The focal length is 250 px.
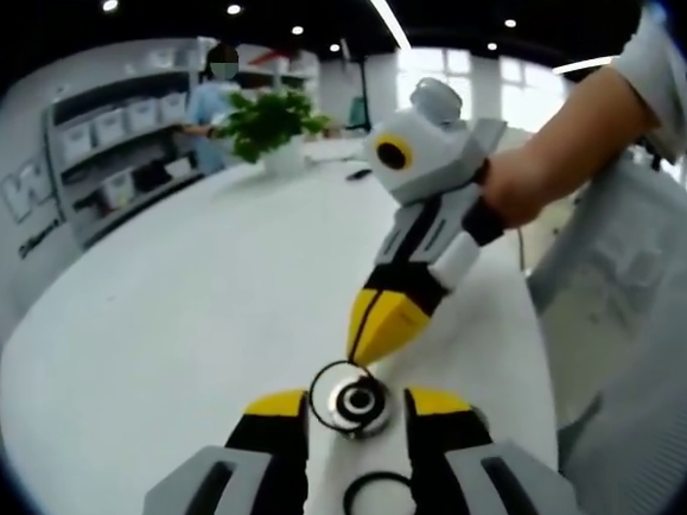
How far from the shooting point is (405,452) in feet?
0.39

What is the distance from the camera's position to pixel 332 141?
1496 mm

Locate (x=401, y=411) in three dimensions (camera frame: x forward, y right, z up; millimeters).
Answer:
(145, 39, -104)

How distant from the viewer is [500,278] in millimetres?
252

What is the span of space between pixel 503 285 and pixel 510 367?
0.11 meters

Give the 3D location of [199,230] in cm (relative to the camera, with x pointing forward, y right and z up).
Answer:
(47.3, -30.4, 6.0)

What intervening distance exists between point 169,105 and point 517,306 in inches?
98.51

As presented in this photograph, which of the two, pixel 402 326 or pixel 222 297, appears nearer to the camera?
pixel 402 326

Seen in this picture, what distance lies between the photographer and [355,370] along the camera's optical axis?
7.06 inches

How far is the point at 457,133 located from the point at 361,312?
0.13m

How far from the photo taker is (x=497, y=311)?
21.0 cm

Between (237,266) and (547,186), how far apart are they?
364 mm

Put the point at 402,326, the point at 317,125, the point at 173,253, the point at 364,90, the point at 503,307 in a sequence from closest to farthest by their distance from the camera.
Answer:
1. the point at 402,326
2. the point at 503,307
3. the point at 173,253
4. the point at 317,125
5. the point at 364,90

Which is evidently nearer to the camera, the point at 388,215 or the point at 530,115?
the point at 388,215

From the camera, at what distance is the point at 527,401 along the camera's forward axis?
0.13 meters

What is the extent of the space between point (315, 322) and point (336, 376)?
6.4 centimetres

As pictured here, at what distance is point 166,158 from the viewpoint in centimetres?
204.8

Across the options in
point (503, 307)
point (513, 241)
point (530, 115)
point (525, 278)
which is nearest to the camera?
point (503, 307)

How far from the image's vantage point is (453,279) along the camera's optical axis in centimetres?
13.2

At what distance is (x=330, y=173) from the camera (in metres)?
0.73

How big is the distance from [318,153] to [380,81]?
4.19 meters

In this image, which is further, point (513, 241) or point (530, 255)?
point (530, 255)

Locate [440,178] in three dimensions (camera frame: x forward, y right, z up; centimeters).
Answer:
(15.7, 6.5, 5.4)
